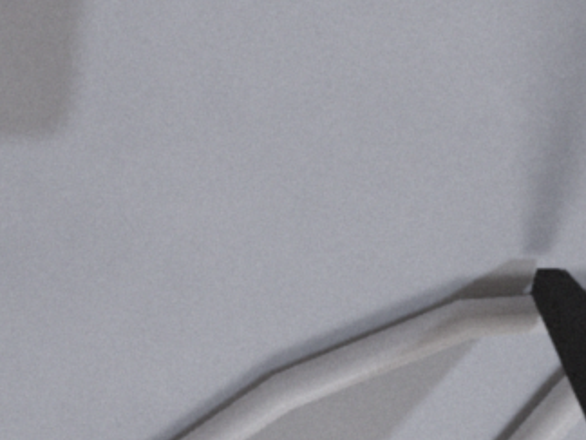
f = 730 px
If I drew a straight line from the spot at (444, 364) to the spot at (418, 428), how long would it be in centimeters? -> About 1.4 centimeters
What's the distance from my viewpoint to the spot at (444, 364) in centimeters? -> About 11.8 centimeters
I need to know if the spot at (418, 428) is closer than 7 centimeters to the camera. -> No
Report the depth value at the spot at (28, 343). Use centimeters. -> About 10.8 centimeters
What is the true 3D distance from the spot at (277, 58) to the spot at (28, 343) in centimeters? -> About 5.7 centimeters
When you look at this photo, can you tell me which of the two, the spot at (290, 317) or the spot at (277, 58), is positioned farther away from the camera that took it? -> The spot at (290, 317)
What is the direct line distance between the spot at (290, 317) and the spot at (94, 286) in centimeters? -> About 2.9 centimeters
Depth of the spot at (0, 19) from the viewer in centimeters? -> About 8.1 centimeters
